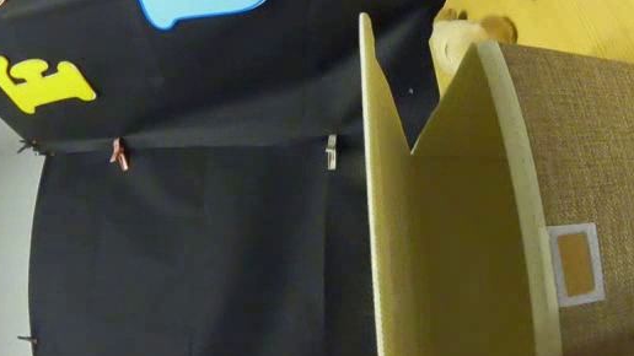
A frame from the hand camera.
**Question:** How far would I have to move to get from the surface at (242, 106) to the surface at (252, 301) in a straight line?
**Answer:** Around 64.5 cm.

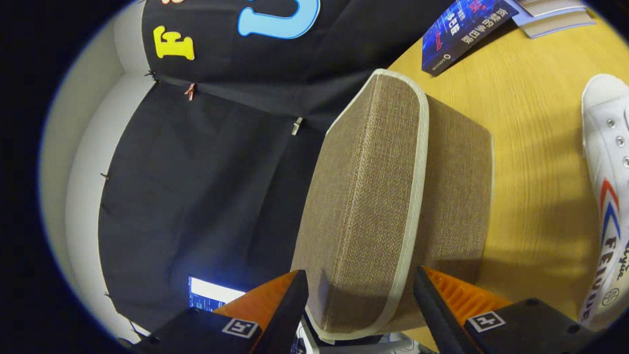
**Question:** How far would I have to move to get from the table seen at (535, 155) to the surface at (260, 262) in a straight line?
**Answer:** Around 110.3 cm.

